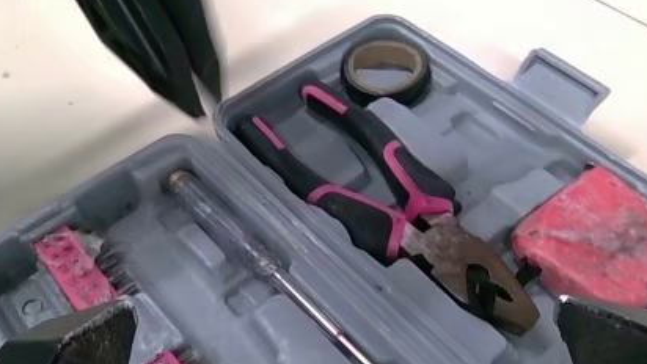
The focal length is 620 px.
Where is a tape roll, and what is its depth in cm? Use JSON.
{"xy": [371, 55], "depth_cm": 31.3}
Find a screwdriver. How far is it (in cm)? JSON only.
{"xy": [186, 185], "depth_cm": 27.0}
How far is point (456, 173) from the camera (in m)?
0.268
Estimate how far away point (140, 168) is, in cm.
27.1
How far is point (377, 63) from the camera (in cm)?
31.4
